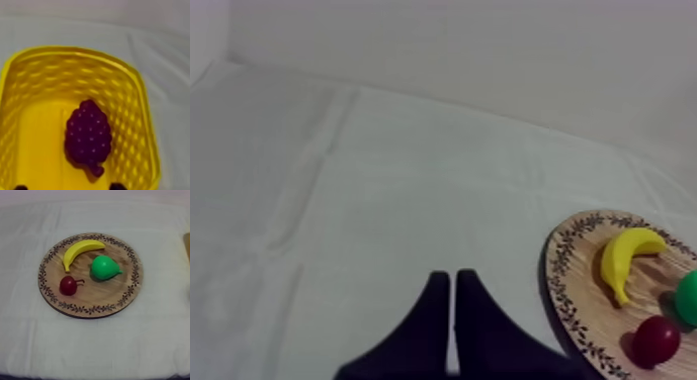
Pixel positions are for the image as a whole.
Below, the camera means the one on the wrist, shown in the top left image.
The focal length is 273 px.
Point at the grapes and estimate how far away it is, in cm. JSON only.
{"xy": [87, 136], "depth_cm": 34.4}
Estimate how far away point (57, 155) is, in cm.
37.7
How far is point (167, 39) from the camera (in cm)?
56.6
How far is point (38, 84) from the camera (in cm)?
37.8
